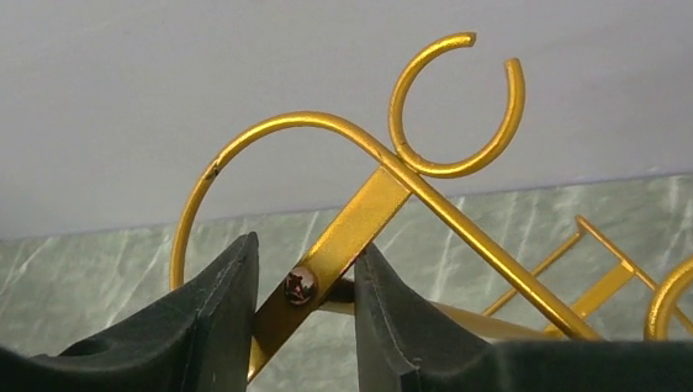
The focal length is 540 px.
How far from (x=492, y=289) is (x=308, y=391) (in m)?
0.190

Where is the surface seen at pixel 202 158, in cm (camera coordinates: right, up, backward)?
(-12.7, 3.3, -46.7)

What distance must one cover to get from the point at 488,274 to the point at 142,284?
0.410 m

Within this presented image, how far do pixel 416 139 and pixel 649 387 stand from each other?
1.214 ft

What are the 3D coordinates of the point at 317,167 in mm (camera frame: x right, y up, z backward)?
(-25, 25, -460)

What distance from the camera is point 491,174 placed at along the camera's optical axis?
44.6 centimetres

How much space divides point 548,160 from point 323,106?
18.0cm

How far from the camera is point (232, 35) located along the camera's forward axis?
298 mm

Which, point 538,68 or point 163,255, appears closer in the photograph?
point 538,68

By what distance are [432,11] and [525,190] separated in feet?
0.776

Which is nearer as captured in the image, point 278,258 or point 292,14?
point 292,14

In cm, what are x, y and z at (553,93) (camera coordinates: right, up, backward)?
(12.5, 6.3, -32.7)

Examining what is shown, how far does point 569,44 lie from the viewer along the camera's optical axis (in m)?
0.284

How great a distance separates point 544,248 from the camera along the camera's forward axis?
43.6cm

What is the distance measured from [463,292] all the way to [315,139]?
0.179 metres

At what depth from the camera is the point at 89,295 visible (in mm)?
673

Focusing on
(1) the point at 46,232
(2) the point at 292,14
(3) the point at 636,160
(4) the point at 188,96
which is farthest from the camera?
(1) the point at 46,232

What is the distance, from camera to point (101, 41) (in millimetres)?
314

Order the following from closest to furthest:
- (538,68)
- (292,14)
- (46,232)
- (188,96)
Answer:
(292,14)
(538,68)
(188,96)
(46,232)

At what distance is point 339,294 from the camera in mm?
138

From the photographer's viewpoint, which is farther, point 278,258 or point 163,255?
point 163,255

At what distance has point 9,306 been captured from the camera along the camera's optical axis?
29.36 inches

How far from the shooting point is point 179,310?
0.091m
